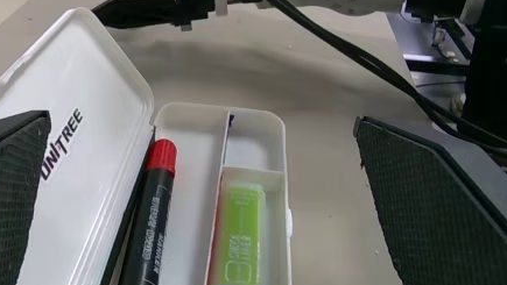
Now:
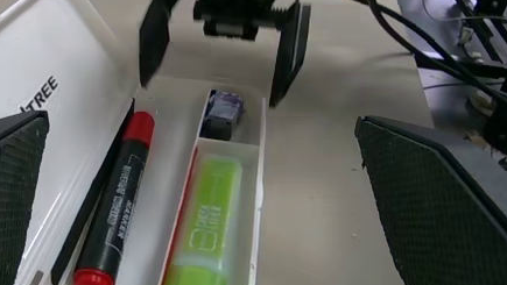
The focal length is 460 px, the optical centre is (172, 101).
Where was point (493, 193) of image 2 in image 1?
on the gripper
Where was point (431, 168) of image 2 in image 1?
on the gripper
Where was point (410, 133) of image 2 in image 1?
on the gripper
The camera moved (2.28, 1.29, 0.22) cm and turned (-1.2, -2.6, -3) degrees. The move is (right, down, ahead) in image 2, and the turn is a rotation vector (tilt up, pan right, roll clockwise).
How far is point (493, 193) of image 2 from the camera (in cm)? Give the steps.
In image 1: it moves with the camera, so can't triangulate
Estimated depth ≈ 6.4 cm
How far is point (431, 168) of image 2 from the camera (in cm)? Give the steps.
In image 1: it moves with the camera, so can't triangulate
Estimated depth ≈ 7.4 cm
